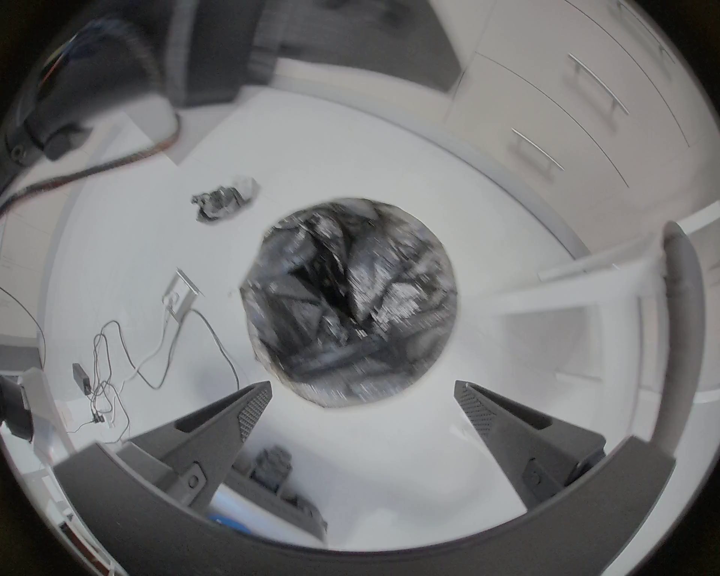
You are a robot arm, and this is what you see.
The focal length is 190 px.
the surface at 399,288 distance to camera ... 24 centimeters
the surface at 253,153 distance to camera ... 50 centimeters
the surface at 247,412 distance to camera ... 7 centimeters
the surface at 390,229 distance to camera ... 22 centimeters
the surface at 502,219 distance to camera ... 49 centimeters
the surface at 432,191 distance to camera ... 50 centimeters
